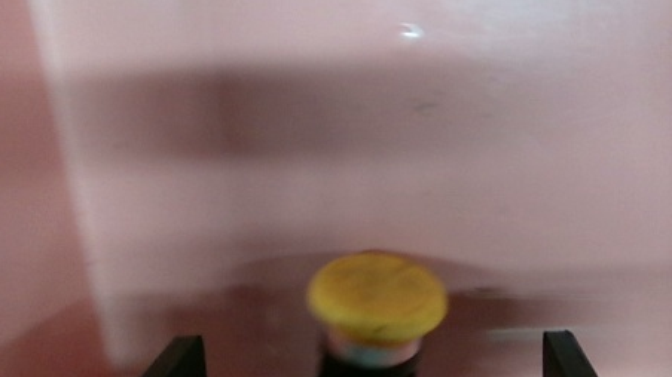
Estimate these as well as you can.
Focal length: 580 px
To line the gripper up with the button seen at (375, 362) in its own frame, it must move 2mm down.
